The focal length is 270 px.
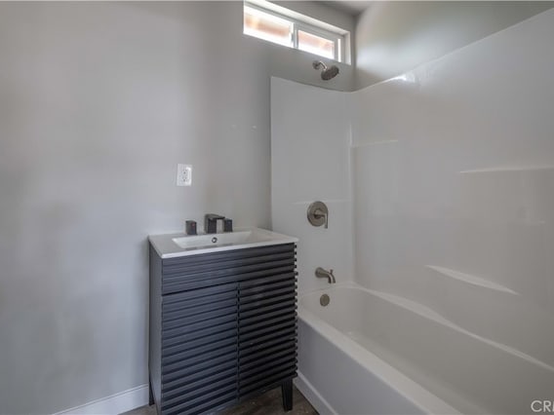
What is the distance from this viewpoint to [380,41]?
206 centimetres

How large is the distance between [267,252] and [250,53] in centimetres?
142

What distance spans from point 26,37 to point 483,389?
288cm

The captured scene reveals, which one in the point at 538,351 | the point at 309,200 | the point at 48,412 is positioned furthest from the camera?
the point at 309,200

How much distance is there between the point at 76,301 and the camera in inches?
57.1

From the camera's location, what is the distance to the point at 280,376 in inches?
56.6

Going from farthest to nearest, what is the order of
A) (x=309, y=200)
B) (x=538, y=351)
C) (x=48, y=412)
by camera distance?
(x=309, y=200), (x=48, y=412), (x=538, y=351)

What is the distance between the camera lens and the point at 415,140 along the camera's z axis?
1.74 m

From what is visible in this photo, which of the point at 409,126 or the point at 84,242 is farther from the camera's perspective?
the point at 409,126

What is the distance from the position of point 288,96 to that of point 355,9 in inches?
41.0

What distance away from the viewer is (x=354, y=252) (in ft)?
7.37

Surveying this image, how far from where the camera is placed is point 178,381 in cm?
120

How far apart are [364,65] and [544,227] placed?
1.73 metres

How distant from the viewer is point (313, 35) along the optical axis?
2244 millimetres

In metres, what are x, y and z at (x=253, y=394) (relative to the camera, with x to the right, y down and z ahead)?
(-0.12, 0.95, 1.36)

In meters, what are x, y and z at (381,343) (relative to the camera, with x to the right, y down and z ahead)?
(0.76, 0.98, 1.88)

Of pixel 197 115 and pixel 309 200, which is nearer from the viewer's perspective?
pixel 197 115

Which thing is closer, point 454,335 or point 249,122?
point 454,335

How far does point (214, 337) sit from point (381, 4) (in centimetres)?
260

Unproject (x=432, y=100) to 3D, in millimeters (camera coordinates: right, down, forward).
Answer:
(981, -671, 1631)

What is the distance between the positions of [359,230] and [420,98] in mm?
1064

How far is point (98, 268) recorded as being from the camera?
1.49 metres

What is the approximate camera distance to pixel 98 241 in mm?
1495
